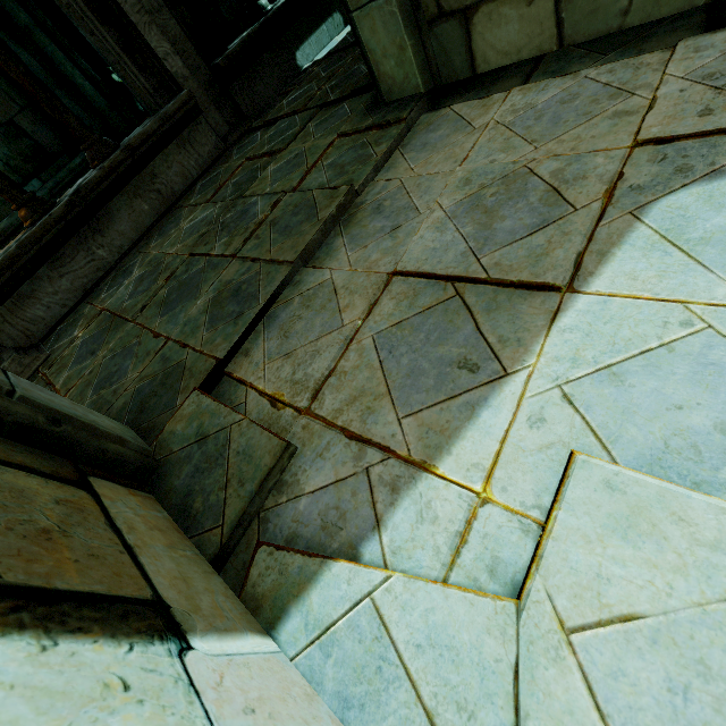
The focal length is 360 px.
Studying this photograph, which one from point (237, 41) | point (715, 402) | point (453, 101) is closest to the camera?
point (715, 402)

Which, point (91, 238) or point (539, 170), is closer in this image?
point (539, 170)

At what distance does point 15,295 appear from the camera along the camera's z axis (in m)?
3.73

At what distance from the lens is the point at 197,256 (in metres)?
3.30

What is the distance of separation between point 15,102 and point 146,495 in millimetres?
8101

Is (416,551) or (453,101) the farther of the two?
(453,101)

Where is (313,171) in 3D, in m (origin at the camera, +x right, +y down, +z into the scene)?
(-0.44, -1.70, 3.24)

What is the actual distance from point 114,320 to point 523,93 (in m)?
3.85

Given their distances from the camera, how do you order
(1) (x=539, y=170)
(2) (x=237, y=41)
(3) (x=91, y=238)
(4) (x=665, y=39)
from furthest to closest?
1. (2) (x=237, y=41)
2. (3) (x=91, y=238)
3. (4) (x=665, y=39)
4. (1) (x=539, y=170)

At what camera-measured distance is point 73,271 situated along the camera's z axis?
403 centimetres

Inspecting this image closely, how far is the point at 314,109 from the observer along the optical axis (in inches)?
163

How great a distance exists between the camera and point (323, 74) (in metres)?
4.82

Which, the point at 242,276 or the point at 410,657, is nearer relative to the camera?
the point at 410,657

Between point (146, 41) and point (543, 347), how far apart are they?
552 centimetres

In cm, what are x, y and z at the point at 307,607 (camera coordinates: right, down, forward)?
(-17, 77, 114)

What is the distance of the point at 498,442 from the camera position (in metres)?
1.25

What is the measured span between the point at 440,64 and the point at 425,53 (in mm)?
135

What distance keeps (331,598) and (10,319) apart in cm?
456

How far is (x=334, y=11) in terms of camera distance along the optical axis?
5.71 meters

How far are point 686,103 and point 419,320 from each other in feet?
5.19

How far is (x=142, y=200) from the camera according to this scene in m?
4.37

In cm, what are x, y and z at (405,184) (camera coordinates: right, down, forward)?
(29, -123, 250)

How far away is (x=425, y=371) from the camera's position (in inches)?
61.7
